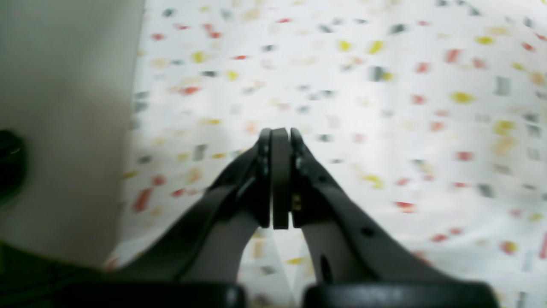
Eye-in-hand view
Could you tell me how far apart pixel (265,234) and pixel (154,67) really are? -> approximately 0.183 metres
Given pixel (437,141) and pixel (199,167), return the one closer to the camera. -> pixel (437,141)
Work out how far pixel (199,167) is from pixel (48,145). -> approximately 0.168 metres
Give the depth of pixel (37,29) relative to the camera. -> approximately 0.253 metres
For this image, determine the depth of pixel (265,234). -> approximately 0.186 metres
